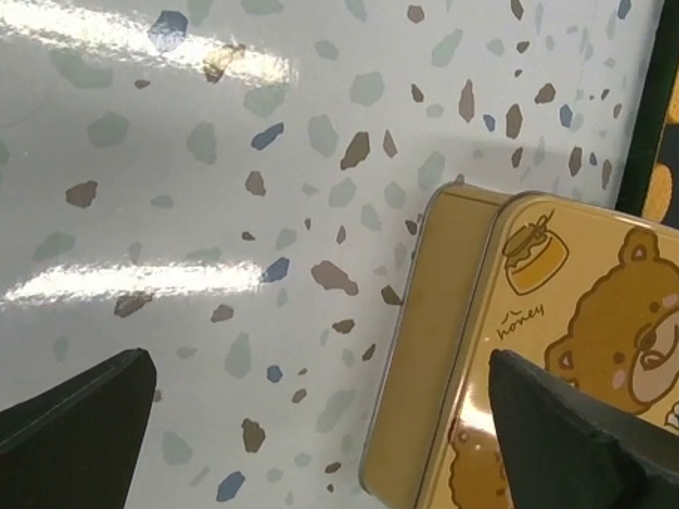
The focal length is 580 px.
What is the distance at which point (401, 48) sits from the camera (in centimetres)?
26.4

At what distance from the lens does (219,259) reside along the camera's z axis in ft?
0.772

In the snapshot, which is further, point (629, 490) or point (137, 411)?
point (137, 411)

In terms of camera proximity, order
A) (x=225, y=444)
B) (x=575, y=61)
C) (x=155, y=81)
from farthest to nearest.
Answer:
(x=575, y=61) → (x=225, y=444) → (x=155, y=81)

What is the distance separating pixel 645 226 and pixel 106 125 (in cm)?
23.2

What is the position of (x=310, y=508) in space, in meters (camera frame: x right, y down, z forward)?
(-0.015, 0.133, 0.301)

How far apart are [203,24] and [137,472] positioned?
17.7 centimetres

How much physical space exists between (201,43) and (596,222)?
183 mm

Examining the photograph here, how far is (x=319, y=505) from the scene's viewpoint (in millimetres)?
304

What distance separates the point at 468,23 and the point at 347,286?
142mm

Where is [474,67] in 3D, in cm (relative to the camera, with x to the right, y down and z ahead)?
(6.8, -9.5, 29.4)

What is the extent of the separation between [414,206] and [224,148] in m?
0.107

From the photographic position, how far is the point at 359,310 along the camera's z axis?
0.942 ft

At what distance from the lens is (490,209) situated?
0.263 m

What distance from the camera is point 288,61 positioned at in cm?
23.2

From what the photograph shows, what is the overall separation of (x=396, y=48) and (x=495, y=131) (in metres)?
0.083

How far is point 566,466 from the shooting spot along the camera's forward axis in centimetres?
9.7

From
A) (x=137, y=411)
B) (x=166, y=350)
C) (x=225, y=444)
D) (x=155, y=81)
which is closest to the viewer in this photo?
(x=137, y=411)

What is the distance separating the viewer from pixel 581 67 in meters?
0.346

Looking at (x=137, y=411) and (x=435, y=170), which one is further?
(x=435, y=170)

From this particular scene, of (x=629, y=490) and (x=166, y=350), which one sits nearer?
(x=629, y=490)

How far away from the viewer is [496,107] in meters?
0.311

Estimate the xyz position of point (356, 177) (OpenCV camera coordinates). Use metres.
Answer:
(0.008, -0.035, 0.266)
